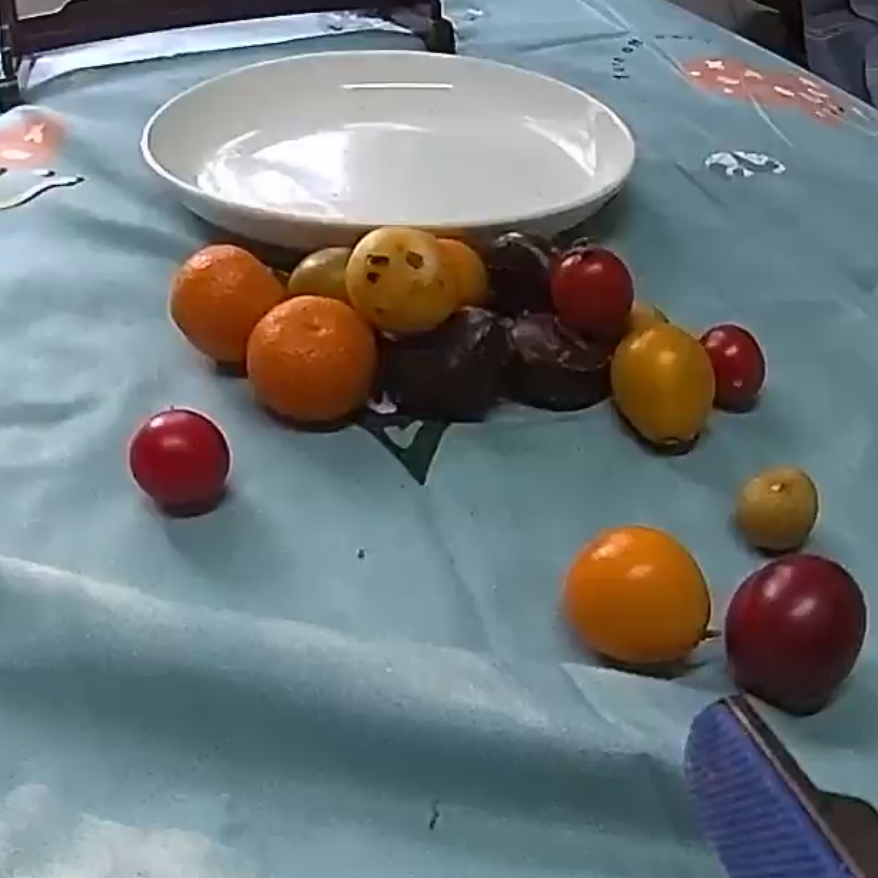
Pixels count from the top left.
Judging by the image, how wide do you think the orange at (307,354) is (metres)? about 0.043 m
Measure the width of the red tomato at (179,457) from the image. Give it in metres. about 0.031 m
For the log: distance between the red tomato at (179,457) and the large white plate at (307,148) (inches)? about 11.0 in
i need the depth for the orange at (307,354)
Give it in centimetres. about 29.1 cm
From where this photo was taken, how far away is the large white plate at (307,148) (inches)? about 19.0 in
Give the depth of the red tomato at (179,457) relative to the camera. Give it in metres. about 0.268 m
